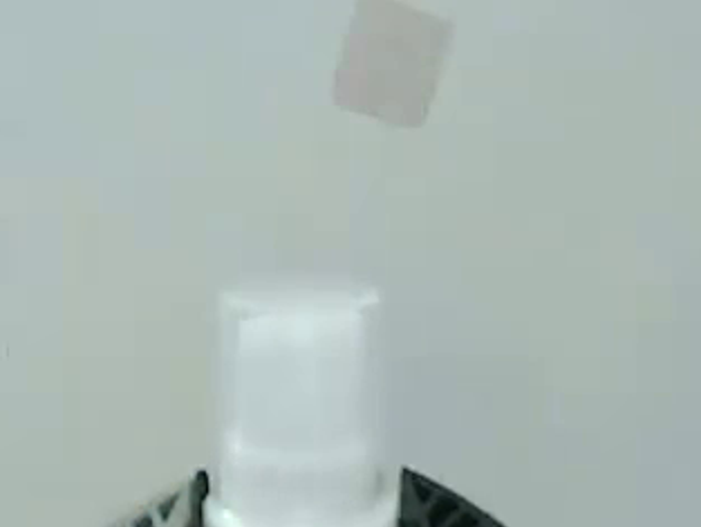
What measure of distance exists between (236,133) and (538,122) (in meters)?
0.157

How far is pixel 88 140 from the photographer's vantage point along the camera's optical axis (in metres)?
0.499

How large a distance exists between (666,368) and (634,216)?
0.098 meters

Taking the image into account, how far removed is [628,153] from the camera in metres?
0.544

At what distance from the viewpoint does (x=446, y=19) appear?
508 millimetres

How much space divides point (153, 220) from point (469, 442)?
224mm

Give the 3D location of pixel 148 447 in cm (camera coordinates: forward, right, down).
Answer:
(55.8, -11.3, 10.3)

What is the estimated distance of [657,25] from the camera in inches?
20.61

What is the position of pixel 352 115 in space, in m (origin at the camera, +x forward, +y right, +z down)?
(0.516, 0.001, -0.075)

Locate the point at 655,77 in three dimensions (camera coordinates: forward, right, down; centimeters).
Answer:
(53.3, 15.8, -9.6)

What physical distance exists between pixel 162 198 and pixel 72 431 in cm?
14.1

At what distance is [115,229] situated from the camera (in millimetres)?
516

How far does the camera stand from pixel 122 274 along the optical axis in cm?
52.5

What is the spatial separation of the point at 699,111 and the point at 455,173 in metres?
0.134

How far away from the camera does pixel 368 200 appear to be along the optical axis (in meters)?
0.532

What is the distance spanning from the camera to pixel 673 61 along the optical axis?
0.532 meters

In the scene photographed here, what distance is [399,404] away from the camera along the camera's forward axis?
0.568 m

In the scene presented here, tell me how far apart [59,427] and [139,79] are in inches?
7.62
